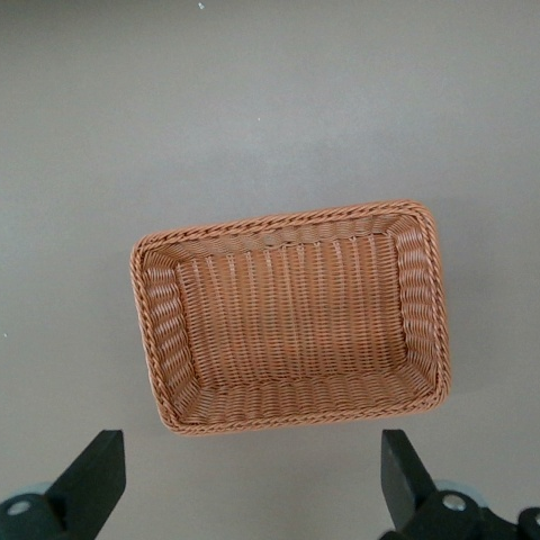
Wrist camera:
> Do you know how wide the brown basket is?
For the brown basket, the width is 24.1 cm.
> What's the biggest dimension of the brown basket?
The longest side of the brown basket is approximately 34.1 cm.
